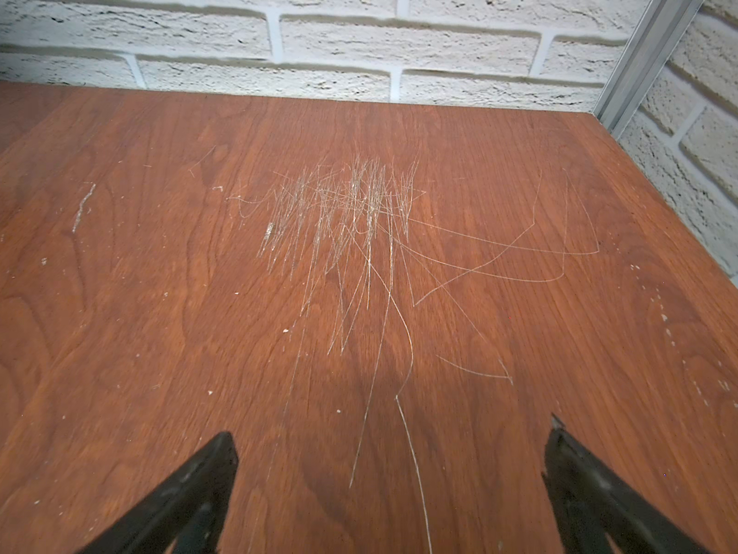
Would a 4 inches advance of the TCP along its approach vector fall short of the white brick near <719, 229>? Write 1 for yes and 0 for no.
1
